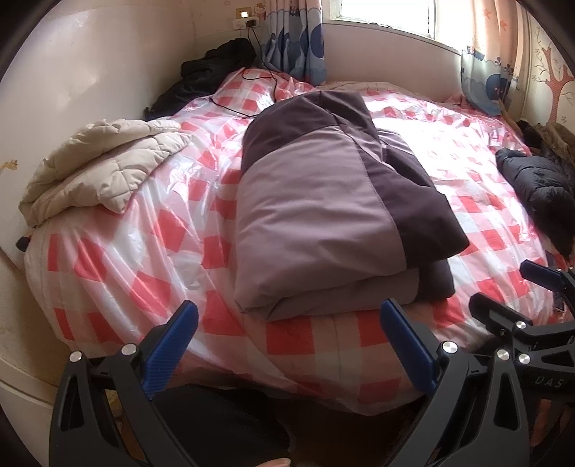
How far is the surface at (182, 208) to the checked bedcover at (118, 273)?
It's about 6.0 inches.

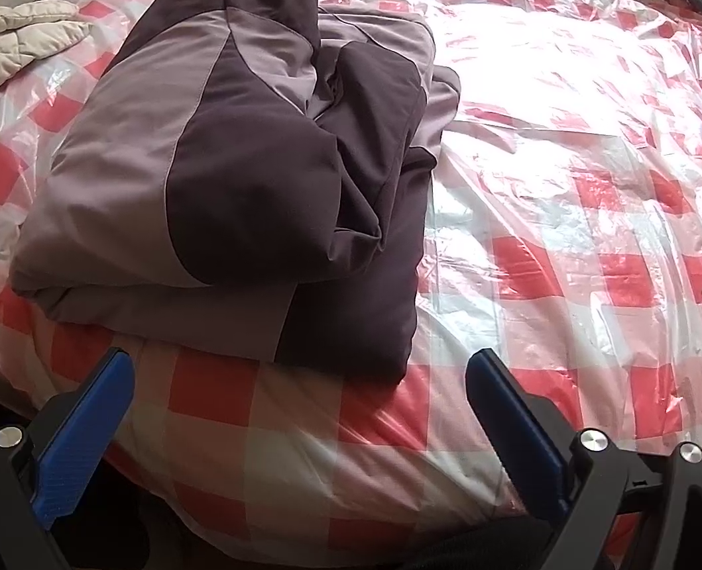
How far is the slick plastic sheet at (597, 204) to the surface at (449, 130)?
It's about 6.8 inches.

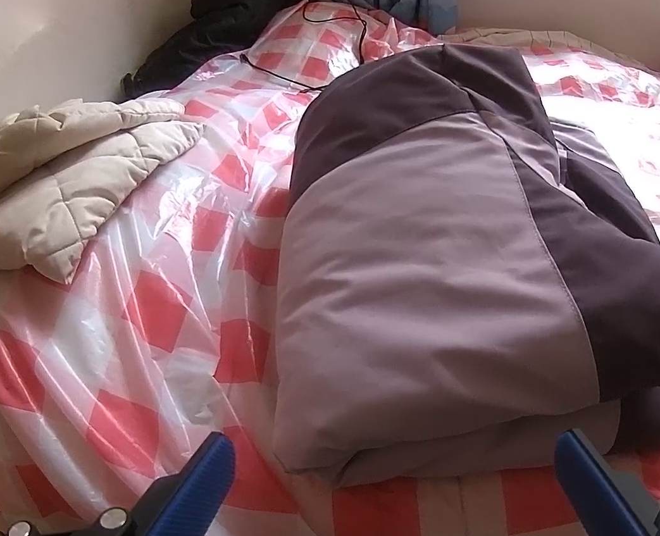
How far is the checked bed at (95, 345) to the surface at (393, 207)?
It's about 9.1 inches.

